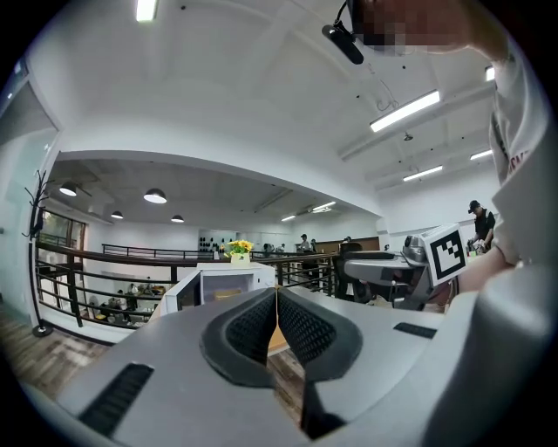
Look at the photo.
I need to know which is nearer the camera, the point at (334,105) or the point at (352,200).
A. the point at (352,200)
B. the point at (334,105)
B
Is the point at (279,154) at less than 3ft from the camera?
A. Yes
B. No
B
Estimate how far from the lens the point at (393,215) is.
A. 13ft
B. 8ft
A
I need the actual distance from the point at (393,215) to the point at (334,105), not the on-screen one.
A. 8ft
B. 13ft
B
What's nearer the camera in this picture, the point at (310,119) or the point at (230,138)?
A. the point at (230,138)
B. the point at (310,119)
A
